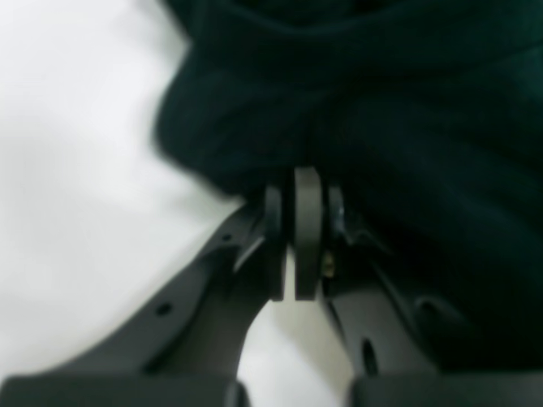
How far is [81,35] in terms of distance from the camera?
14.8cm

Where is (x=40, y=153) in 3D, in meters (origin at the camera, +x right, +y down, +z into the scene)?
(-0.108, -0.024, 0.155)

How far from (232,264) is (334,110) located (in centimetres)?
6.8

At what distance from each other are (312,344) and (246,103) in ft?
0.36

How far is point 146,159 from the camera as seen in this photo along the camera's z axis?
147mm

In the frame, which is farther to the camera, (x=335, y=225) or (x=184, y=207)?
(x=184, y=207)

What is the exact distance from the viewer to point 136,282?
15.2cm

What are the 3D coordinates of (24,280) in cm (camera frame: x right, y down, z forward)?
(-12.0, 3.8, 16.0)

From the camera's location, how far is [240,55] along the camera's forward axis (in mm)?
113

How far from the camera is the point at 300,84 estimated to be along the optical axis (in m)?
0.11

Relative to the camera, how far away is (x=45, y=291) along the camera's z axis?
0.16 metres

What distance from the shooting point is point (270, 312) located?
0.14 metres

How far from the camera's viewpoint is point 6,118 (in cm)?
15.6

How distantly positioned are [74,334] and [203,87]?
0.14m

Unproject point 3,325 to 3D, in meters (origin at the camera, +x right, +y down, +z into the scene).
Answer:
(-0.133, 0.061, 0.164)

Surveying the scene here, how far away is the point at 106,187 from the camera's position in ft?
0.50

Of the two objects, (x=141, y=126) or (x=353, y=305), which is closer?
(x=353, y=305)

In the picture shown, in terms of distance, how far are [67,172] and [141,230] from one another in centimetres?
4.4

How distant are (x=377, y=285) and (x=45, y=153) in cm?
16.1

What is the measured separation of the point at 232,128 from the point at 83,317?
4.71 inches
